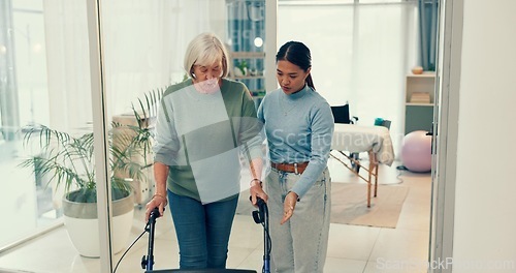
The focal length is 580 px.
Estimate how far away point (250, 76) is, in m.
3.068
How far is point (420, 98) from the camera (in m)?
3.484
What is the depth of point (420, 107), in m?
3.361
